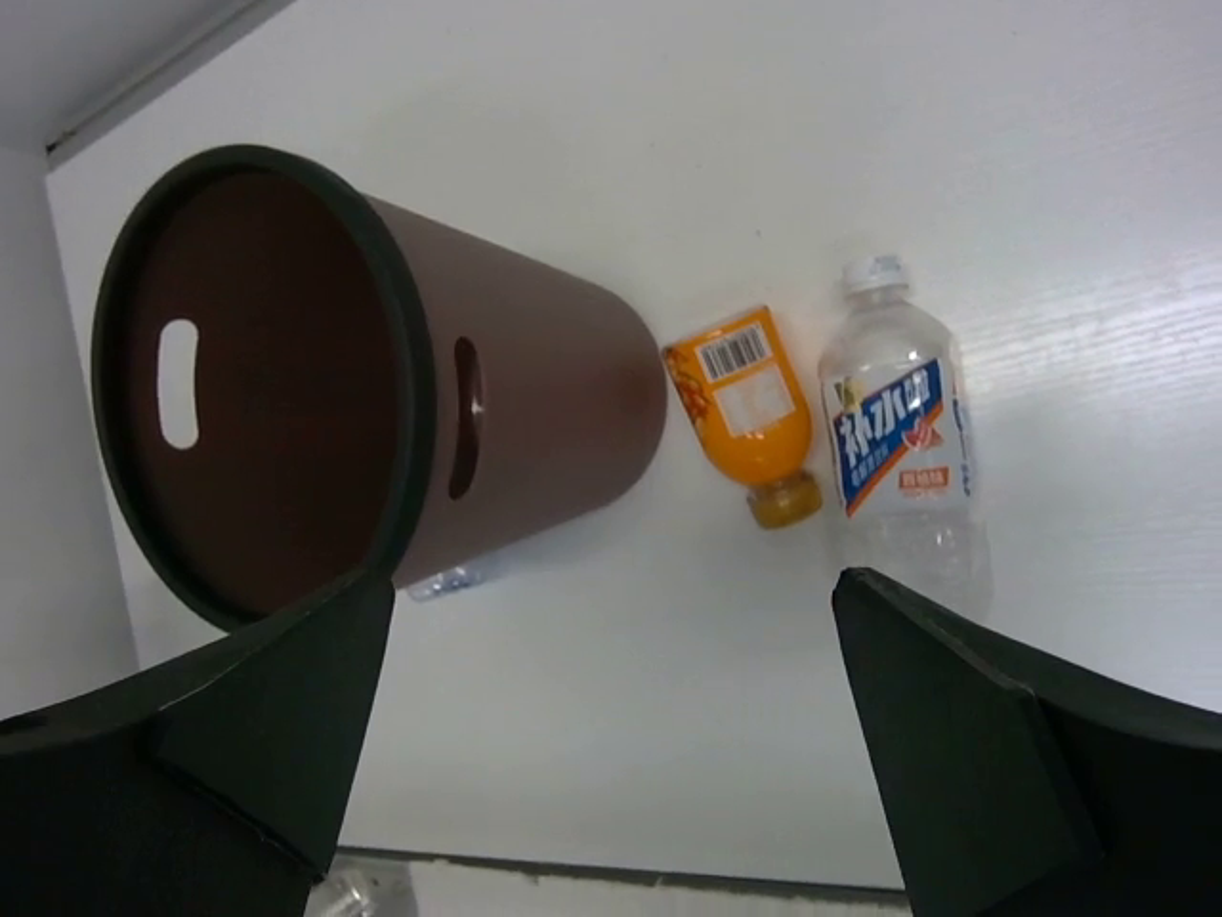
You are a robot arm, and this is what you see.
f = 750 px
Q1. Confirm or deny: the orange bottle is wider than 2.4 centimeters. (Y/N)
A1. Y

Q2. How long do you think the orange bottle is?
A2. 11.2 centimeters

